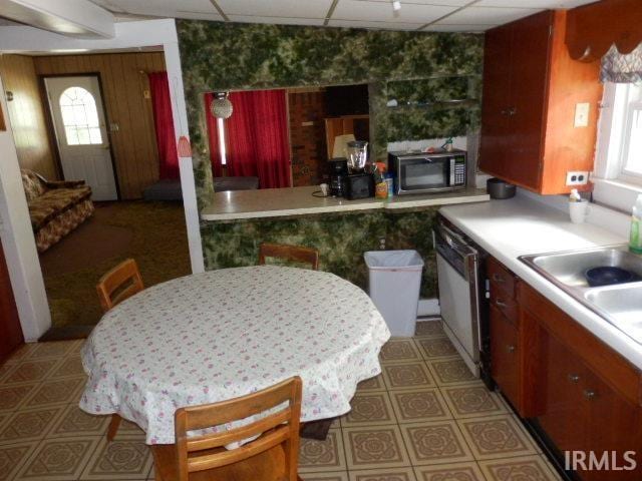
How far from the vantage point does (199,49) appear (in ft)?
10.4

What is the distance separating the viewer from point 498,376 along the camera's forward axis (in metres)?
2.62

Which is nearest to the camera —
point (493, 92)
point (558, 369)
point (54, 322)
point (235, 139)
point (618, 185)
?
point (558, 369)

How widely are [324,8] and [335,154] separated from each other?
9.64 feet

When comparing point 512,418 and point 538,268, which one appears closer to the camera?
point 538,268

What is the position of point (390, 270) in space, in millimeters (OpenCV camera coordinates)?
(460, 195, 3209)

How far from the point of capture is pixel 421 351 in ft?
10.5

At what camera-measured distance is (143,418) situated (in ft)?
5.26

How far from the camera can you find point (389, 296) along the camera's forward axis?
10.7 feet

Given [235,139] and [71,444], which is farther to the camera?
[235,139]

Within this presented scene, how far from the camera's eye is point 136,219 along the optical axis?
22.3 feet

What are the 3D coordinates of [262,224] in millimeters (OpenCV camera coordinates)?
(-407, -108, 3377)

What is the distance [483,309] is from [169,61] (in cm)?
249

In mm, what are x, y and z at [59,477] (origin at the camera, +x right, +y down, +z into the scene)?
(-1220, 1108, 2271)

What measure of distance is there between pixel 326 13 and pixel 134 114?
588 centimetres

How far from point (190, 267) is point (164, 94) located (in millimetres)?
3930

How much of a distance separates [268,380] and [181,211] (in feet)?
19.0

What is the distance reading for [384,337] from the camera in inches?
79.4

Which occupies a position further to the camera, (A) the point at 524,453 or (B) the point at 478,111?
(B) the point at 478,111

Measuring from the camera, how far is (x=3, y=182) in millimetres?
3186

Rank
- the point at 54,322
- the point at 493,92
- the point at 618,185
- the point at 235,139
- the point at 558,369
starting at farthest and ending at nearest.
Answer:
the point at 235,139
the point at 54,322
the point at 493,92
the point at 618,185
the point at 558,369

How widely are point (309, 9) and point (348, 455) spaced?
7.49 ft

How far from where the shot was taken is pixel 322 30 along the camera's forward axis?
321 cm
